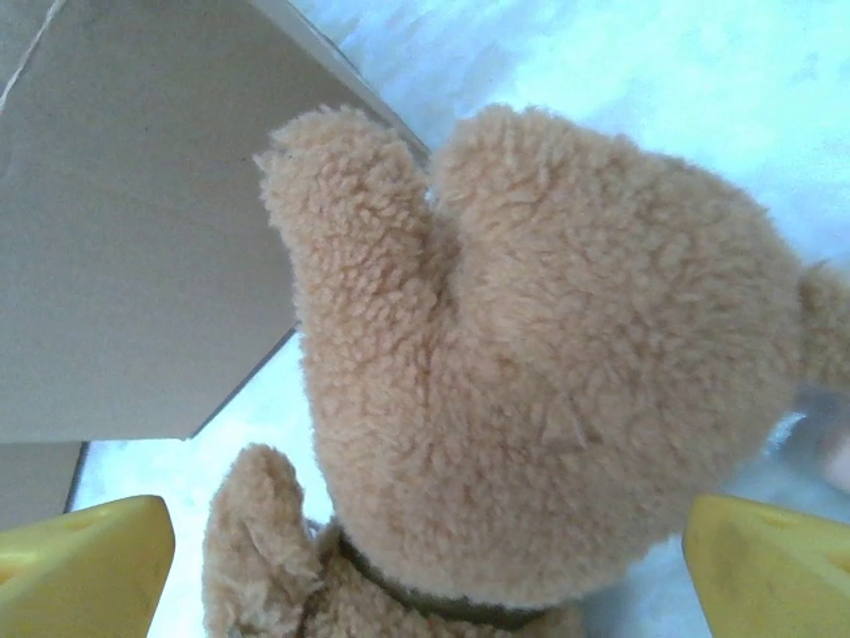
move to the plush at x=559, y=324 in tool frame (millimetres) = right: 29, up: 23, forward: 34
